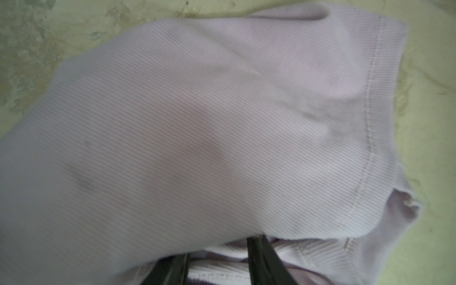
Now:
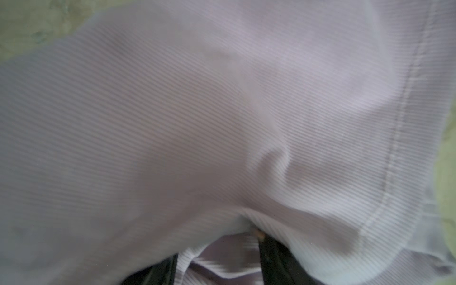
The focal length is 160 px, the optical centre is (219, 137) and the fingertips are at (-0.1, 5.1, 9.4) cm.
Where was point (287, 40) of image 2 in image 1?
[284, 50]
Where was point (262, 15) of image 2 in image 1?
[267, 33]
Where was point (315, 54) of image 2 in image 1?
[303, 60]
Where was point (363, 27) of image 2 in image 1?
[334, 43]
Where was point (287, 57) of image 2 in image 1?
[284, 62]
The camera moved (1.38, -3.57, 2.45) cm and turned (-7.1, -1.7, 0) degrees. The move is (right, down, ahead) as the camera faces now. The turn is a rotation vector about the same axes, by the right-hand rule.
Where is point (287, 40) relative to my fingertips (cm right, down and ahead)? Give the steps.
In image 1: (284, 50)
Lens distortion: small, but non-square pixels can throw off triangulation
Depth ≈ 8.3 cm
Right of the camera ≈ 3.6 cm
Down from the camera ≈ -4.8 cm
From the fingertips = (right, down, depth) - fingertips = (3.6, -4.8, 8.3) - (-0.1, 5.1, 9.4) = (3.7, -9.9, -1.1) cm
Between the fingers? no
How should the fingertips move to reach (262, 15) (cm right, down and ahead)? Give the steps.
In image 1: (267, 33)
Lens distortion: small, but non-square pixels can throw off triangulation
Depth ≈ 8.4 cm
Right of the camera ≈ 2.3 cm
Down from the camera ≈ -6.0 cm
From the fingertips = (right, down, depth) - fingertips = (2.3, -6.0, 8.4) - (-0.1, 5.1, 9.4) = (2.4, -11.1, -1.0) cm
Between the fingers? no
